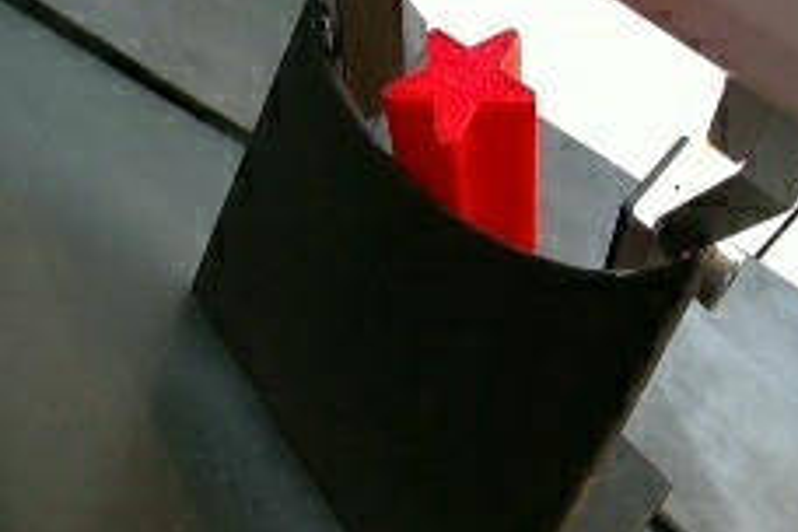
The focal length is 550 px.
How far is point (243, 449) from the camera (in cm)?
11.9
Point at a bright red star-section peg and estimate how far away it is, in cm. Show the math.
Pixel: (463, 124)
Opposite edges: (393, 140), (533, 140)
Apparent size = 533 - 393 = 140 px
Actual size ≈ 3.2 cm
Depth = focal length * actual size / apparent size = 550 * 3.2 / 140 = 12.6 cm
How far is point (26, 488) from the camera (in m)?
0.078
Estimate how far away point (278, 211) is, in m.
0.147
